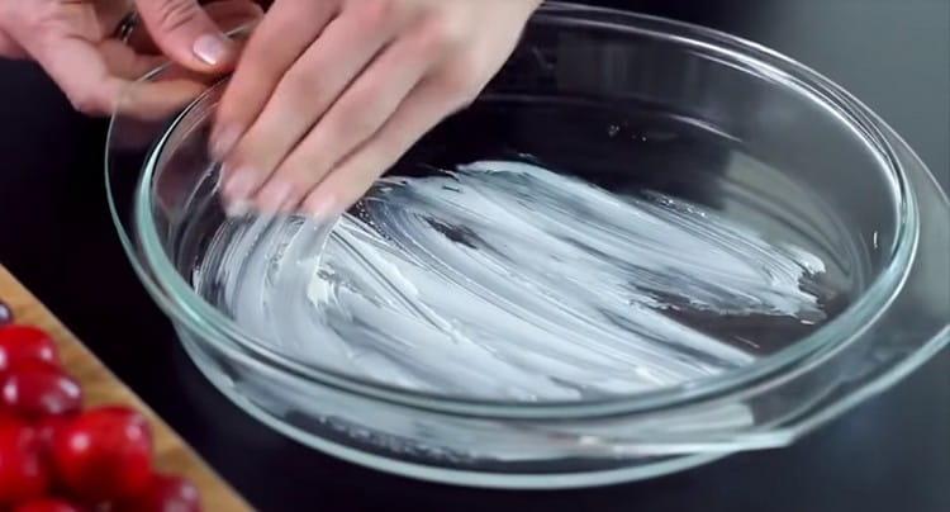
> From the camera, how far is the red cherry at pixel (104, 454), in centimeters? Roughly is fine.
50 cm.
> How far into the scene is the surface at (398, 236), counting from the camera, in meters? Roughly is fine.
0.64 m.
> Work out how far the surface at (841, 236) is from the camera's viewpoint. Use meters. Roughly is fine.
0.64 m.
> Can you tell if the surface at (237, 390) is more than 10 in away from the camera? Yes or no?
Yes.
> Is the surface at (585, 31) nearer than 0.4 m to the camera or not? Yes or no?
No.
